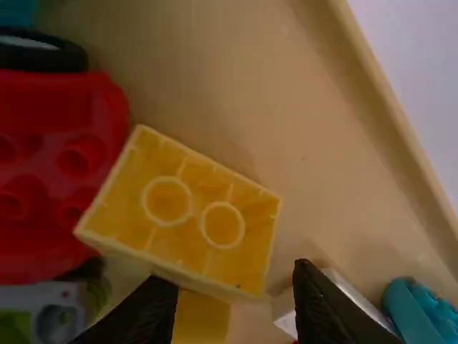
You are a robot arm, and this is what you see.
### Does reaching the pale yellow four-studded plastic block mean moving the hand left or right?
Left

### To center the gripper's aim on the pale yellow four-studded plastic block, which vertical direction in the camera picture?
Up

